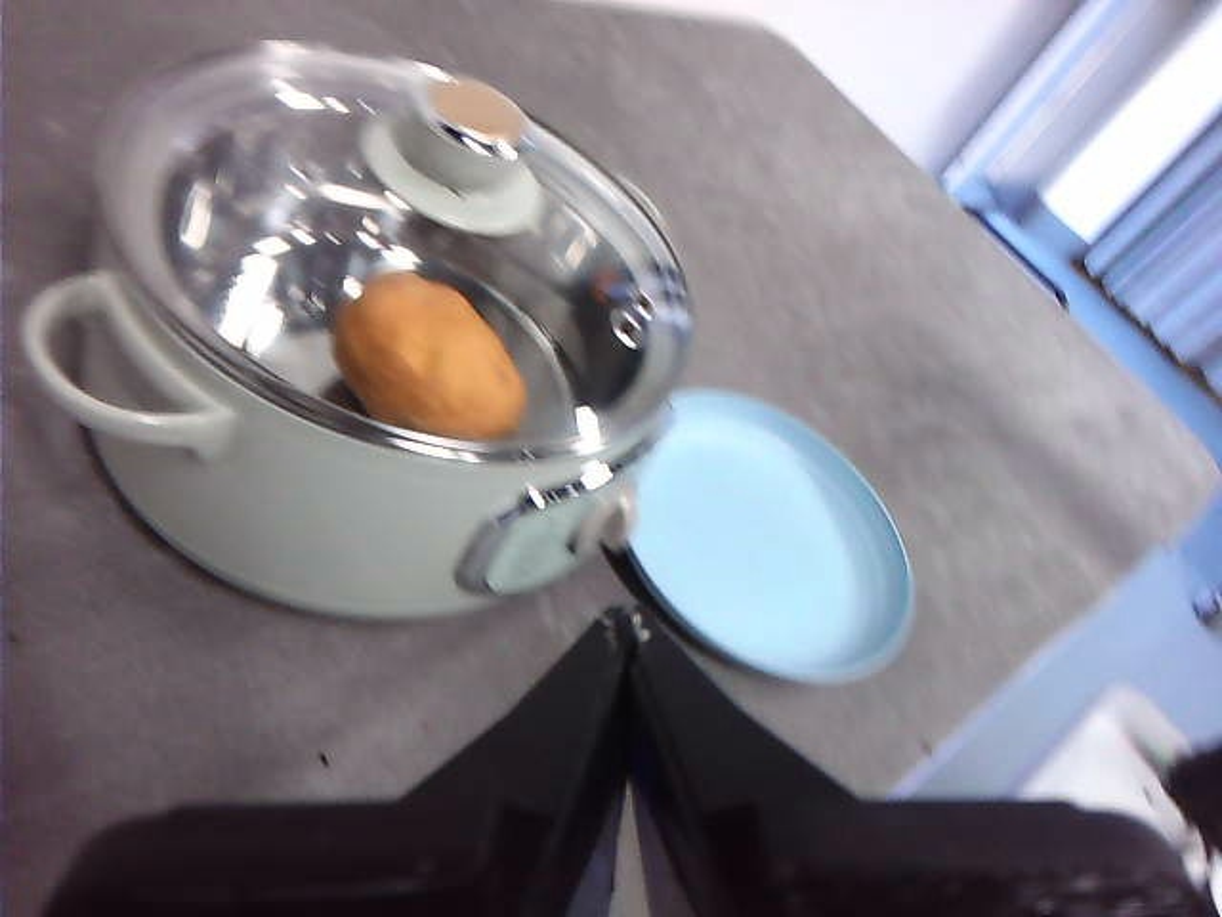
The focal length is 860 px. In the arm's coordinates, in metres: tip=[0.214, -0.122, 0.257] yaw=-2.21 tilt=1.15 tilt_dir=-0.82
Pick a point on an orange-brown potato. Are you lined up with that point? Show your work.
Orange-brown potato: at (426, 356)
Going straight down, the gripper lands: below the picture
Offset right in the picture: about -0.032 m
Offset up in the picture: about 0.208 m
Picture right, in the arm's axes = (cos(yaw), sin(yaw)) = (cos(-2.21), sin(-2.21)) = (-0.597, -0.803)
Picture up, in the arm's axes = (-sin(yaw), cos(yaw)) = (0.803, -0.597)
Move = offset right * picture right + offset up * picture up = -0.032 * (-0.597, -0.803) + 0.208 * (0.803, -0.597) = (0.186, -0.098) m
New position = tip + move = (0.214, -0.122) + (0.186, -0.098) = (0.400, -0.220) m
Distance to move = sqrt(0.186^2 + (-0.098)^2) = 0.210 m
Lined up (within 0.02 m)? 0.210 >= 0.02, so no
